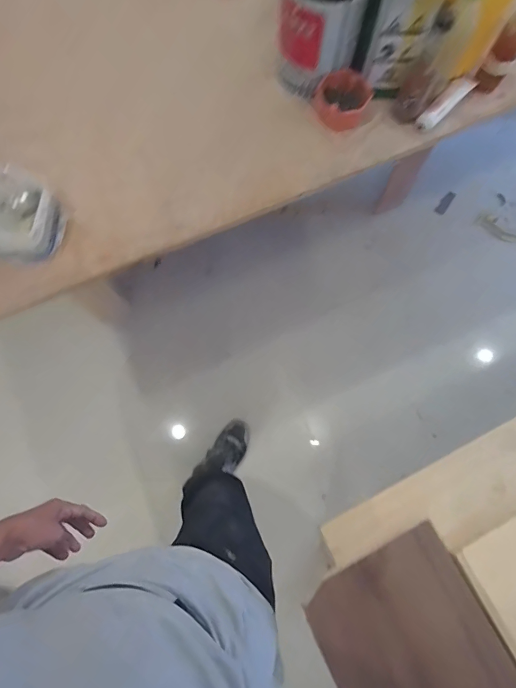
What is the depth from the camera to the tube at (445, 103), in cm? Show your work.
Edge pixels: (418, 128), (471, 77)
True size across the view ≈ 14.9 cm
Apparent size = √((471 − 418)² + (128 − 77)²) = 74 px
Focal length ≈ 400 px
Distance from the camera = focal length × true size ÷ apparent size = 400 × 14.9 ÷ 74 = 80.5 cm
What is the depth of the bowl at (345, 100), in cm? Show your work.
Edge pixels: (355, 72), (327, 128)
True size across the view ≈ 12.5 cm
Apparent size = √((355 − 327)² + (128 − 72)²) = 63 px
Distance from the camera = focal length × true size ÷ apparent size = 400 × 12.5 ÷ 63 = 79.4 cm
